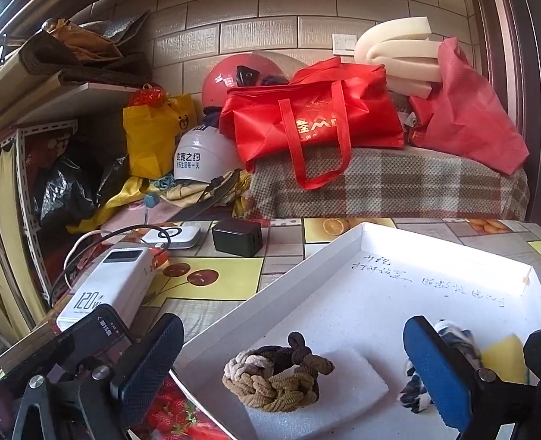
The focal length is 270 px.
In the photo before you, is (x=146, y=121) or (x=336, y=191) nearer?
(x=336, y=191)

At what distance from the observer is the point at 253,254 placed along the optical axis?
37.3 cm

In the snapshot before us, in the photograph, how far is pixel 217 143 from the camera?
68.5 cm

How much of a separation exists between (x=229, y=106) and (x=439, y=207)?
550mm

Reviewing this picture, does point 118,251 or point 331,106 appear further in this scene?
point 331,106

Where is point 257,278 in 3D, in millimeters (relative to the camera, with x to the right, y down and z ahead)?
(-16, 71, 321)

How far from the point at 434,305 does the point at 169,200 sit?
2.146 ft

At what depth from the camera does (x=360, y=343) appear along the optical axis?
0.649ft

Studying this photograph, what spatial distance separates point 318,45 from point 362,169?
1.761 ft

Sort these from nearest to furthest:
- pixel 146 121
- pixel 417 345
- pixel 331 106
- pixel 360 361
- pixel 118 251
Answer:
pixel 417 345
pixel 360 361
pixel 118 251
pixel 331 106
pixel 146 121

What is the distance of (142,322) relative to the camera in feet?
0.790

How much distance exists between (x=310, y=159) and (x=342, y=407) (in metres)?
0.493

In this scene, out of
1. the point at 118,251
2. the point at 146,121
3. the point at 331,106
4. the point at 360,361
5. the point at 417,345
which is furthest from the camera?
the point at 146,121

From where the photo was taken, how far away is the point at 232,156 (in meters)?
0.704

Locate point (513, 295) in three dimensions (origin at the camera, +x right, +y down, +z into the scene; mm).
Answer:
(291, 83, 209)

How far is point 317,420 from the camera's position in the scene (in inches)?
4.68

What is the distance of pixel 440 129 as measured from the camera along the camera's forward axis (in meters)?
0.518

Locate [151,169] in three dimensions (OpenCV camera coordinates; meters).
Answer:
(-0.349, -0.151, 0.715)

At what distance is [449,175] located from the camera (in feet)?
1.670

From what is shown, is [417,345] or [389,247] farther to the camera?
[389,247]

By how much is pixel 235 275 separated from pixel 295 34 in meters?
0.848

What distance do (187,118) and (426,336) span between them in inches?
32.35

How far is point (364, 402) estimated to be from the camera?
12.6 cm
